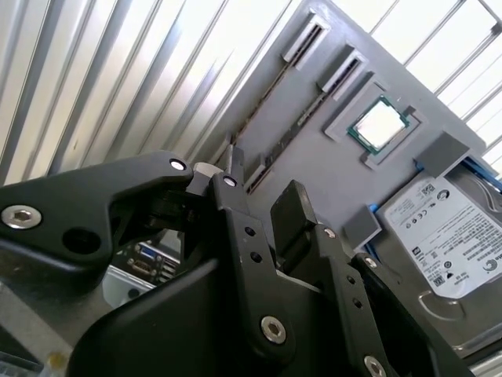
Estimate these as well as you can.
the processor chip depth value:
25.2cm.
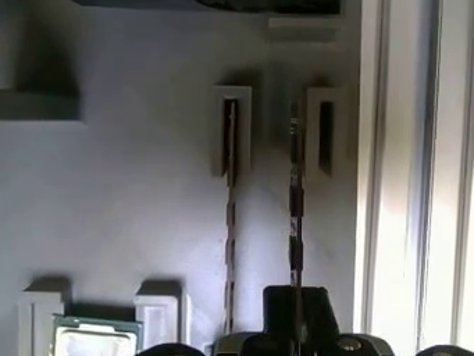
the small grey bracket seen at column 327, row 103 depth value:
22.7cm.
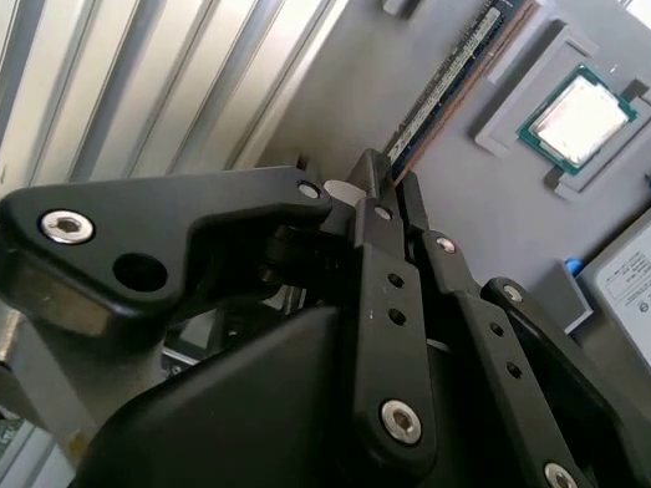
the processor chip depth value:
20.5cm.
